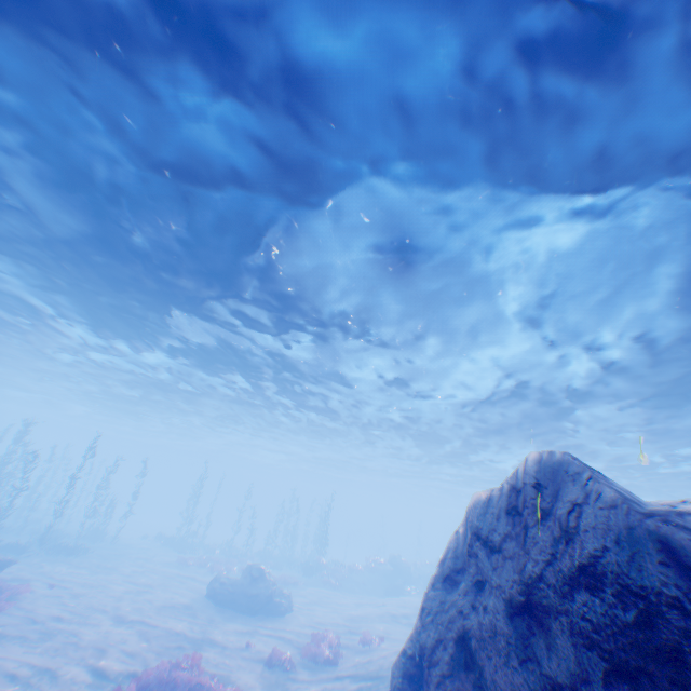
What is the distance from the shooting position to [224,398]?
2895 centimetres

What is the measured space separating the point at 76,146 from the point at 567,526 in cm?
1288

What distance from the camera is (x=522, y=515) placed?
497 centimetres

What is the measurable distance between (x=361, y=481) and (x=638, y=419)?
53.1m

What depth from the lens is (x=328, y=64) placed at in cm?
625

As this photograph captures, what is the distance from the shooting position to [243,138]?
25.7 feet

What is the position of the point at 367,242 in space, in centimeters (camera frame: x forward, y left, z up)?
(1000, -64, 298)

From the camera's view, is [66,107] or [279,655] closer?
[66,107]

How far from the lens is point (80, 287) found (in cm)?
1577

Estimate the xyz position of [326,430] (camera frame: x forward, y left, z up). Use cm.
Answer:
(3238, 177, -794)

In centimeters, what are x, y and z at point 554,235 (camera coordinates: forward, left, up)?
(864, -522, 274)

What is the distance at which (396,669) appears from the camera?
23.0 ft

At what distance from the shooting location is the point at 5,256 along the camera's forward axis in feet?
47.5

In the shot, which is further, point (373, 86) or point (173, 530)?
point (173, 530)

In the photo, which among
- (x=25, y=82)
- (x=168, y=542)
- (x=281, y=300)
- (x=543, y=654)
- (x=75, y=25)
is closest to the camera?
(x=543, y=654)

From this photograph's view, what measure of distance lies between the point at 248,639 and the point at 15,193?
19.8m

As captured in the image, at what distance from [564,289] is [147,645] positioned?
19.5 metres

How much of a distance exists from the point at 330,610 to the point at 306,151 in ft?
88.0

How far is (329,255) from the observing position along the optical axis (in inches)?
425

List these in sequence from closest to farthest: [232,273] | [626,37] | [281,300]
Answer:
[626,37], [232,273], [281,300]

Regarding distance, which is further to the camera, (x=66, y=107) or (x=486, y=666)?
(x=66, y=107)

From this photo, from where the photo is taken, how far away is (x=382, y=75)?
6.25 metres

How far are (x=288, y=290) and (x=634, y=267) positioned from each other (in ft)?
34.3
